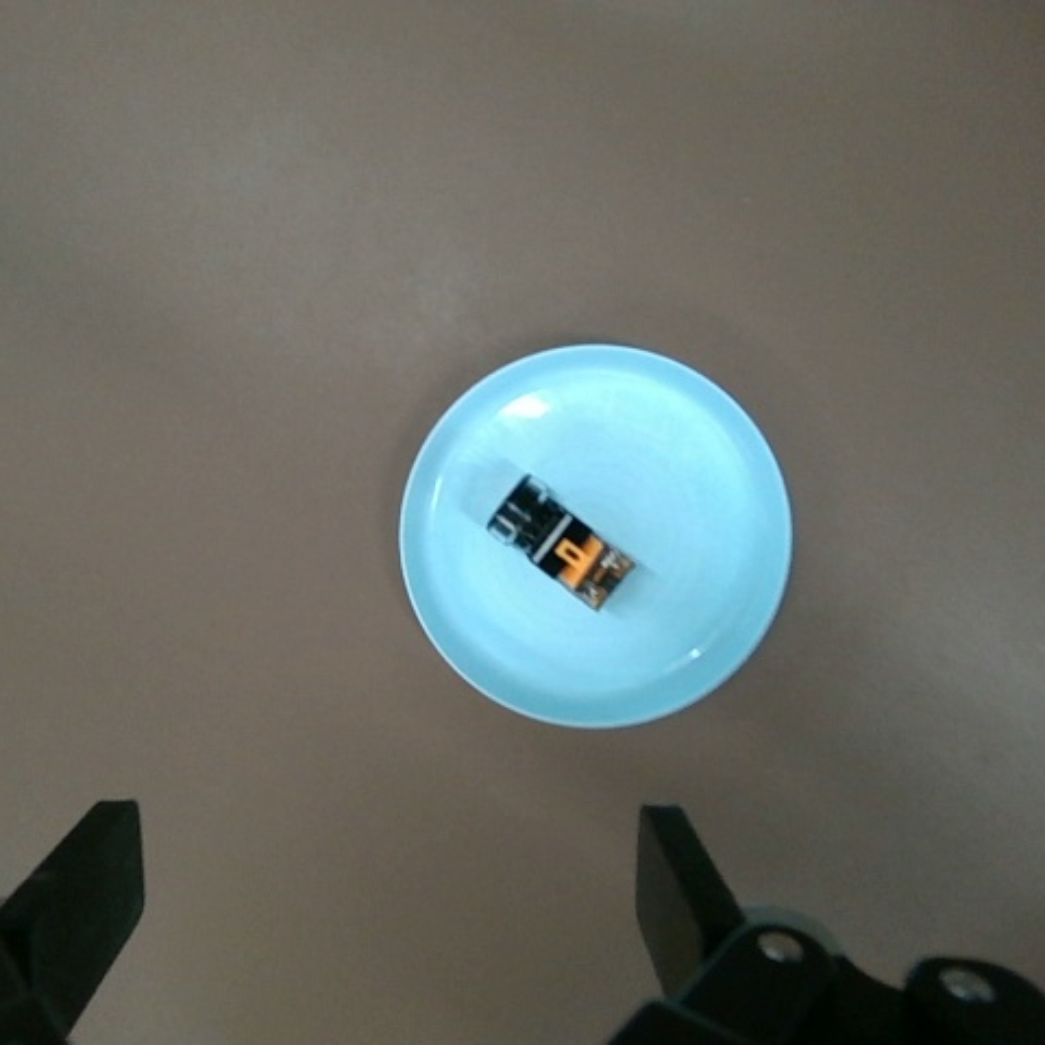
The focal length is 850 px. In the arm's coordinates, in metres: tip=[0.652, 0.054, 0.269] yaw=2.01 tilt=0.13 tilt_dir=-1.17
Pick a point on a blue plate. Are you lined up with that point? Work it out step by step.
Blue plate: pixel (697, 608)
Spot straight below the gripper: (491, 609)
Error right in the picture ≈ 0.101 m
Error up in the picture ≈ 0.002 m
Picture right, in the arm's axes = (cos(yaw), sin(yaw)) = (cos(2.01), sin(2.01)) = (-0.425, 0.905)
Picture up, in the arm's axes = (-sin(yaw), cos(yaw)) = (-0.905, -0.425)
Move = error right * picture right + error up * picture up = 0.101 * (-0.425, 0.905) + 0.002 * (-0.905, -0.425) = (-0.045, 0.091) m
Goal = tip + move = (0.652, 0.054) + (-0.045, 0.091) = (0.607, 0.145) m
Distance to move = sqrt((-0.045)^2 + 0.091^2) = 0.102 m
Lined up (within 0.02 m)? 0.102 >= 0.02, so no
